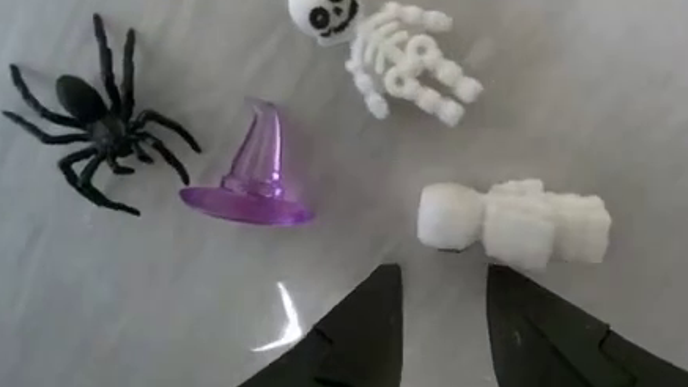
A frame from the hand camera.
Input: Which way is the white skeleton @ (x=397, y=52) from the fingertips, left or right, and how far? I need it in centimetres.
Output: left: 1.0
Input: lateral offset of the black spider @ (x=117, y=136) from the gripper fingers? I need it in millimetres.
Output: left: 61
